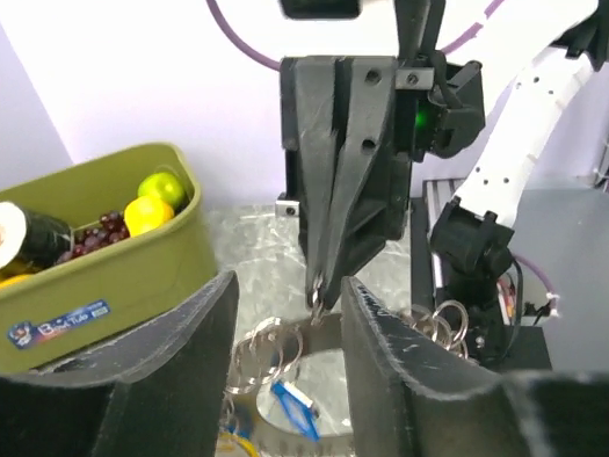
- Which one is more in the foreground, point column 560, row 449 or point column 69, row 88?
= point column 560, row 449
- Please estimate how far point column 368, row 405 lies from point column 69, row 88. Answer in m.
= 0.928
- How far does point column 30, row 294 lie from the point of view of this shot, in m?
= 0.537
- Length of the straight line joining point column 516, row 5 and point column 51, row 95, in m?
= 0.810
- Tell me how far into the scene point column 72, row 318 sits, measured from the camera. Answer in m.
= 0.589
- What's the camera's distance to point column 51, row 95, in m?
= 0.854
